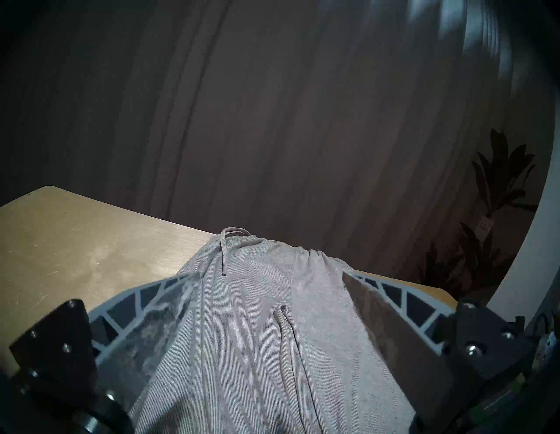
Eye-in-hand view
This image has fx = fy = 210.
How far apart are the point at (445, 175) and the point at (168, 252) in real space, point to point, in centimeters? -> approx 147.6 centimeters
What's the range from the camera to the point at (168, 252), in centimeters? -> 35.5 centimeters or so.
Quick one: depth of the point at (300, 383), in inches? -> About 8.3 inches.
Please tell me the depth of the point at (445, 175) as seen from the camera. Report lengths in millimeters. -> Estimated at 1161 millimeters.
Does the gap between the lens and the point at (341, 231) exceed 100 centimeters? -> yes
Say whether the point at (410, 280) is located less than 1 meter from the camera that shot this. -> no
